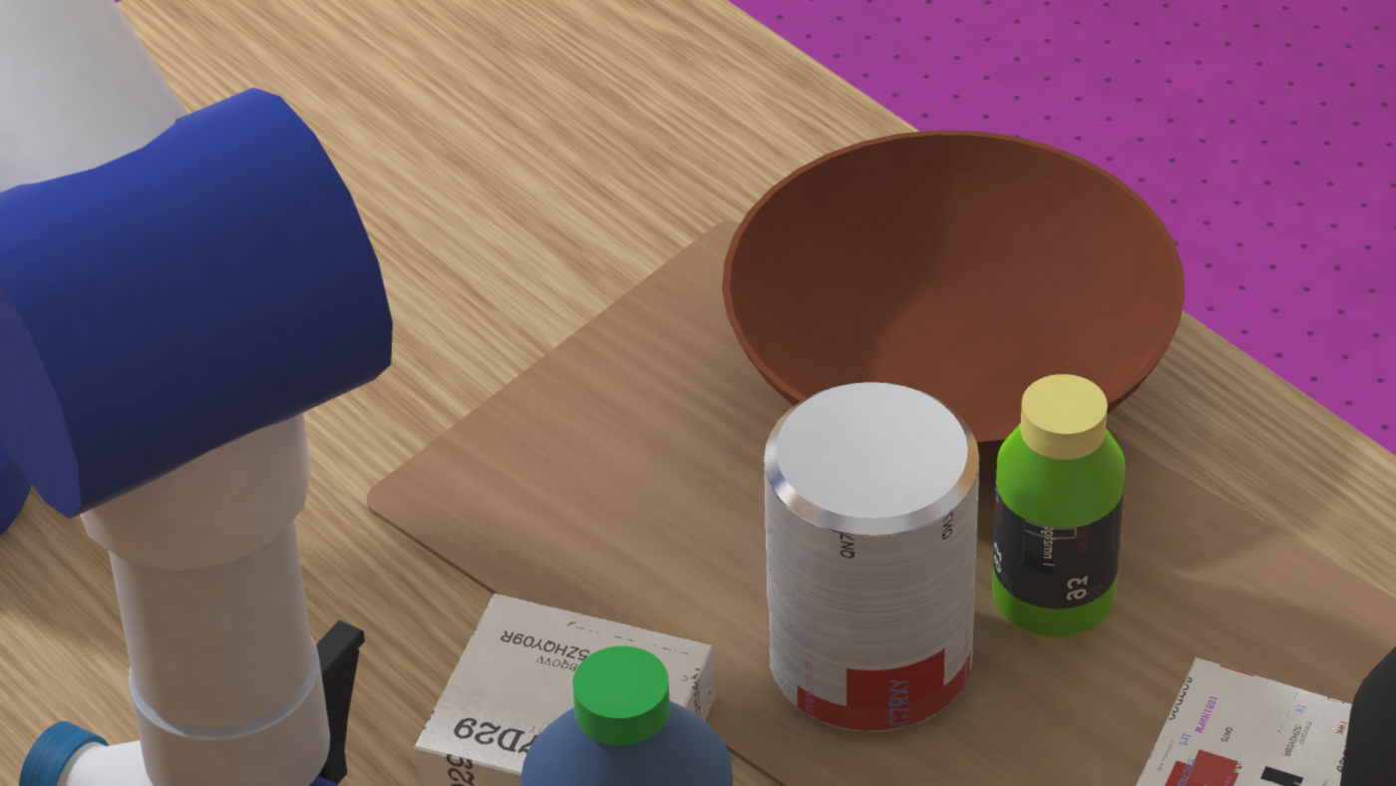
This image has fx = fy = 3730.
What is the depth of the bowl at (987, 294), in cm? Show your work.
Physical size ≈ 17.6 cm
Edges: (741, 222), (1167, 348)
Apparent size = √((1167 − 741)² + (348 − 222)²) = 444 px
Depth = focal length × physical size ÷ apparent size = 3730 × 17.6 ÷ 444 = 147.9 cm
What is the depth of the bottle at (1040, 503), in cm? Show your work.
Physical size ≈ 4.5 cm
Edges: (995, 501), (1122, 508)
Apparent size = √((1122 − 995)² + (508 − 501)²) = 127 px
Depth = focal length × physical size ÷ apparent size = 3730 × 4.5 ÷ 127 = 132.2 cm
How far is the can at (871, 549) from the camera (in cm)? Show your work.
Physical size ≈ 12.6 cm
Edges: (871, 382), (871, 731)
Apparent size = 731 − 382 = 349 px
Depth = focal length × physical size ÷ apparent size = 3730 × 12.6 ÷ 349 = 134.7 cm
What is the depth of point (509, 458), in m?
1.439
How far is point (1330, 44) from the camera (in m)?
3.081
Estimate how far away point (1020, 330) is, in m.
1.476
